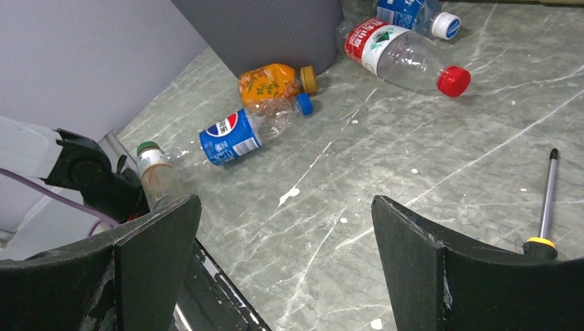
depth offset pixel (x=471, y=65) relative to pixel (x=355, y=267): 7.7 cm
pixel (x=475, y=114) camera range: 33.5 cm
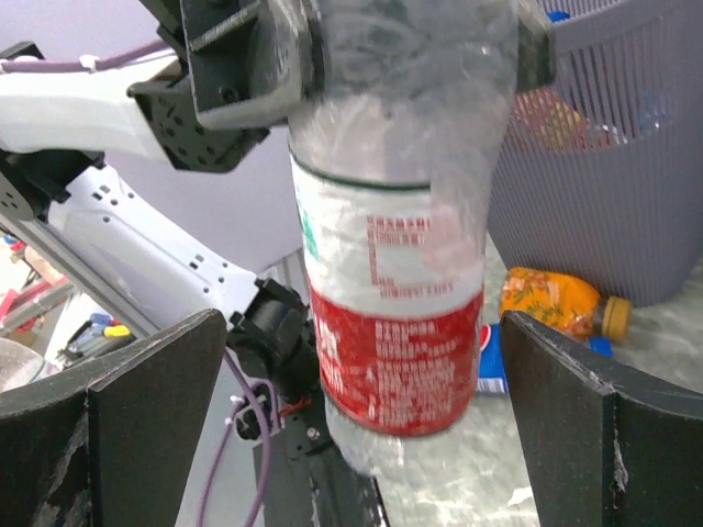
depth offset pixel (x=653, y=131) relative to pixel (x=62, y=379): 22.9 cm
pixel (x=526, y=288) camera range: 45.8 cm
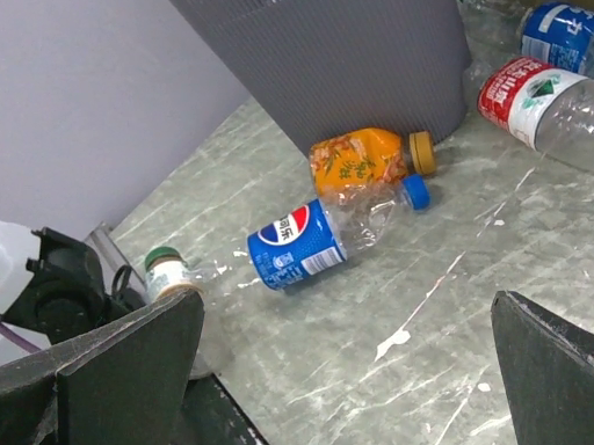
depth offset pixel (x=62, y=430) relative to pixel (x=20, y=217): -64.2 cm
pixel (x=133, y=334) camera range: 11.2 cm
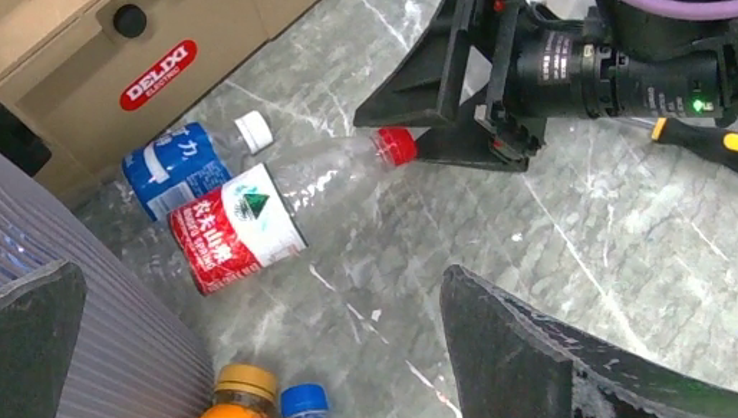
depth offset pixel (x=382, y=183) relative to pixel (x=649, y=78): 14.3 cm
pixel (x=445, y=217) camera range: 46.6 cm
